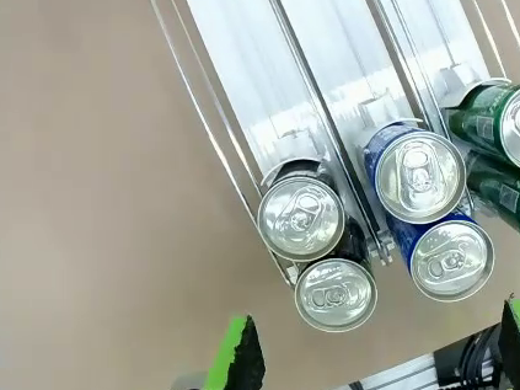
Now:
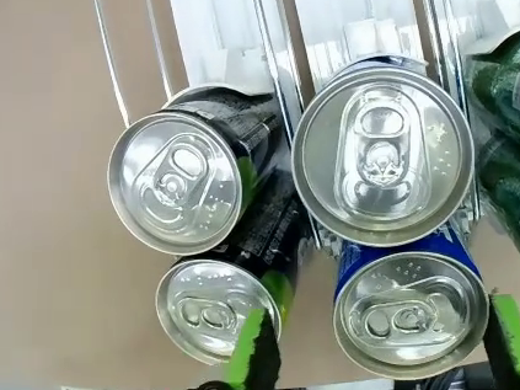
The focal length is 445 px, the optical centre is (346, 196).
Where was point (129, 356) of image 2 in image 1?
hidden
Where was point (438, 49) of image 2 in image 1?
[422, 108]
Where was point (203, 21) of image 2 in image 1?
[259, 117]
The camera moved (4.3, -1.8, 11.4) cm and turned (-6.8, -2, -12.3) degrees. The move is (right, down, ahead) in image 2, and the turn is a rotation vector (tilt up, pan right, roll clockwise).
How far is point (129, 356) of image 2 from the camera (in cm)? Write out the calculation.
Same point in image 1: hidden, so can't triangulate
Depth by eye ≈ 33.7 cm
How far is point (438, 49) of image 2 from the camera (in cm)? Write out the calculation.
Same point in image 1: (422, 108)
Lens distortion: too large to triangulate
Depth by eye ≈ 23.8 cm
